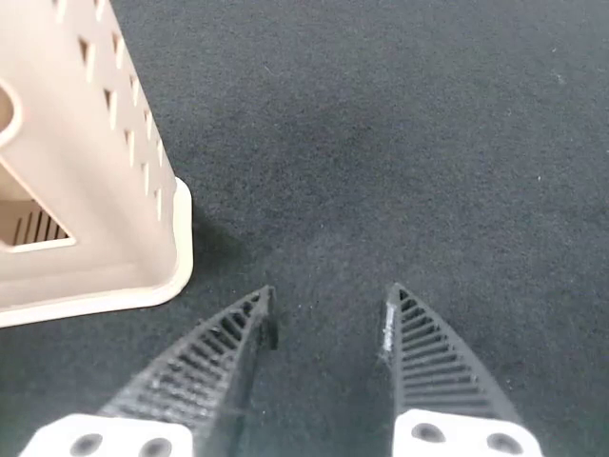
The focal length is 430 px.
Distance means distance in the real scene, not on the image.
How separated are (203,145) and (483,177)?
14.0 cm

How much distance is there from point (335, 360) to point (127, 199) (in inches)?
3.79

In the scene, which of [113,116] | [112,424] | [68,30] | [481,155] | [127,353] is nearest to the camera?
[112,424]

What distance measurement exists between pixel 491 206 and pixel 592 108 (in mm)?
91

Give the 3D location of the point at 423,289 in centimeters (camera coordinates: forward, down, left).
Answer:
(18.1, 2.8, -5.2)

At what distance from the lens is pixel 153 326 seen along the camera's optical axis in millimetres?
175

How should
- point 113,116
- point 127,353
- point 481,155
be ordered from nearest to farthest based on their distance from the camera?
point 113,116
point 127,353
point 481,155

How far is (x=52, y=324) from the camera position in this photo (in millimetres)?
175

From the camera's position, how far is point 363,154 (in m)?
0.217

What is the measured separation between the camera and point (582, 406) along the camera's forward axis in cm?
15.8

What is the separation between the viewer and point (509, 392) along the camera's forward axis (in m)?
0.161

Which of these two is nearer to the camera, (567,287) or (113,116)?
(113,116)

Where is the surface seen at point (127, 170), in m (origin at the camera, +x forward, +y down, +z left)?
(0.128, -0.015, 0.051)

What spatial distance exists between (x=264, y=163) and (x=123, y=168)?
96 millimetres

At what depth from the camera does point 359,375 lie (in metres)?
0.164

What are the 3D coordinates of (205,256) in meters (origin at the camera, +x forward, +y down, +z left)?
(0.190, 0.015, 0.041)

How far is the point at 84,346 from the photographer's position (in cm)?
17.1

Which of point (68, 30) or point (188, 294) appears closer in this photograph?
point (68, 30)

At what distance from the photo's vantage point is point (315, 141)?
0.222 m

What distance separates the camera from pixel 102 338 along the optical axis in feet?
0.565

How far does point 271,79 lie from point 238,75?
1.9cm

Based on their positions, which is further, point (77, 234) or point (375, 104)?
point (375, 104)

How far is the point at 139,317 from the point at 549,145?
0.690 feet
